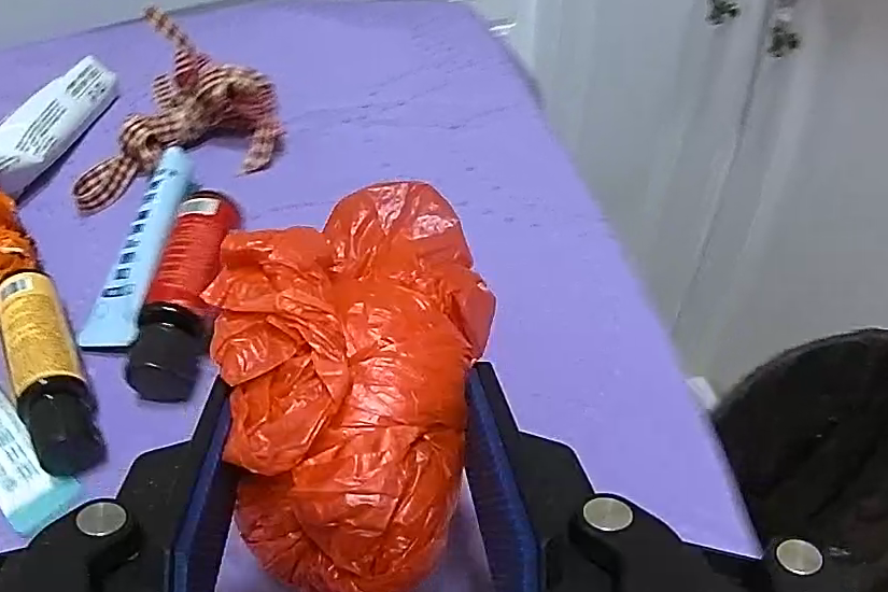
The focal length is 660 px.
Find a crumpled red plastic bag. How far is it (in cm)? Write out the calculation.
Pixel: (354, 346)
Opposite edges: (232, 412), (465, 383)
Size in pixels = sqrt((465 - 232)^2 + (412 - 383)^2) = 235 px
Real size ≈ 4.0 cm
Distance from the camera = focal length * real size / size in pixels = 660 * 4.0 / 235 = 11.2 cm
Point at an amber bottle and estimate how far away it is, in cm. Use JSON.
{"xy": [42, 356], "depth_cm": 17.3}
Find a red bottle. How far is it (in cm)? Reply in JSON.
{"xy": [182, 281], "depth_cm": 19.2}
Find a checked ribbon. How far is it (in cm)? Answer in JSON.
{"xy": [203, 120], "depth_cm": 28.2}
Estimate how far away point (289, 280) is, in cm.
11.3
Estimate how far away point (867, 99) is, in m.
0.39
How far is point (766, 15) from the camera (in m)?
0.47
